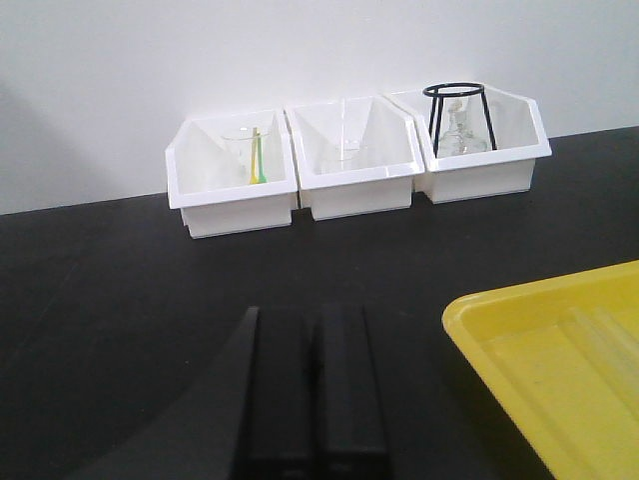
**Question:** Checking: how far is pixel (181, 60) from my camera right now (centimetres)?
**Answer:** 74.0

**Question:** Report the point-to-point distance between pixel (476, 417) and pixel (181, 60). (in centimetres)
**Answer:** 62.9

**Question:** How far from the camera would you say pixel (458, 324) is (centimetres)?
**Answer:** 37.2

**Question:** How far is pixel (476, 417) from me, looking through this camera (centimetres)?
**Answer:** 32.7

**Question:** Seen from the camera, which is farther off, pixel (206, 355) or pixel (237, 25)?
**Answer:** pixel (237, 25)

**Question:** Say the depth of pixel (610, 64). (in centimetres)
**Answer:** 82.2

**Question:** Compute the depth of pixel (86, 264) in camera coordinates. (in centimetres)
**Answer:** 59.6

